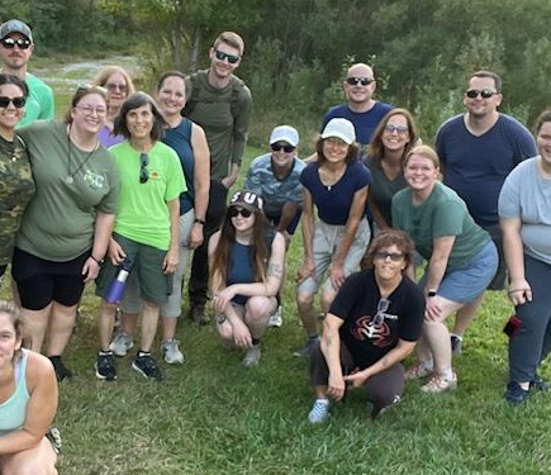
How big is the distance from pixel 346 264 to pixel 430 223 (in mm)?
762

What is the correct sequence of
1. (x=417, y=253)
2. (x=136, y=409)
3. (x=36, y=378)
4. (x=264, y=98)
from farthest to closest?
(x=264, y=98) > (x=417, y=253) > (x=136, y=409) > (x=36, y=378)

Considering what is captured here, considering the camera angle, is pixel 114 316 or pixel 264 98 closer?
pixel 114 316

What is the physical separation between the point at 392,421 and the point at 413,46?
12227 millimetres

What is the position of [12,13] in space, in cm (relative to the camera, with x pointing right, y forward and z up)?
(-1001, 2744, 851)

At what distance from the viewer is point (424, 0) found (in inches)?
624

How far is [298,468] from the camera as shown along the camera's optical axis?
370 centimetres

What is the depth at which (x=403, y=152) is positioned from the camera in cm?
483

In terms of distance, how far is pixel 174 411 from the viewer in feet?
13.8

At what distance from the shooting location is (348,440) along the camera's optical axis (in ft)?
12.9

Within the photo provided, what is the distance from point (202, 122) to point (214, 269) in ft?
3.81

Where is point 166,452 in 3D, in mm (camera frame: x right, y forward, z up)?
(-580, 3786, -1147)

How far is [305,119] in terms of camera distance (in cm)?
1475

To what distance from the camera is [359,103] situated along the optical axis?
5.23m

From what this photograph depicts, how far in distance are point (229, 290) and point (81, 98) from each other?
1593 millimetres

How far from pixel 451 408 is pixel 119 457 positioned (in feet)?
6.61

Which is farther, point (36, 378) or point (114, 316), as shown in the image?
point (114, 316)

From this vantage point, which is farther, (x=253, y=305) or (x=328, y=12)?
(x=328, y=12)

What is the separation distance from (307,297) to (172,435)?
152cm

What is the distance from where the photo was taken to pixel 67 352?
16.0 feet

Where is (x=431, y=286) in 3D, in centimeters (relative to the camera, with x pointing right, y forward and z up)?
(98, 462, -31)

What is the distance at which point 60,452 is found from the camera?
12.0ft

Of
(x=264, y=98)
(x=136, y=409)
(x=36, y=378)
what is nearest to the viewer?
(x=36, y=378)
